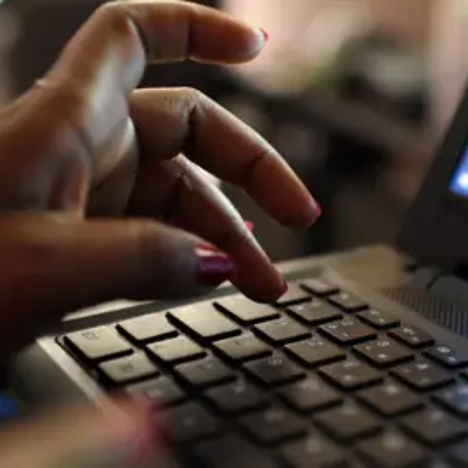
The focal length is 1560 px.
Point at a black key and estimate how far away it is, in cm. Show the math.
Pixel: (390, 399)
Edges: (357, 396), (422, 403)
Size in pixels = √((422 - 357)² + (403 - 396)²) = 65 px
Real size ≈ 1.5 cm
Distance from the camera = focal length · real size / size in pixels = 1560 · 1.5 / 65 = 36.0 cm
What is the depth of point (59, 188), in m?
0.345
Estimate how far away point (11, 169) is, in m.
0.338
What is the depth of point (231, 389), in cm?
36.4
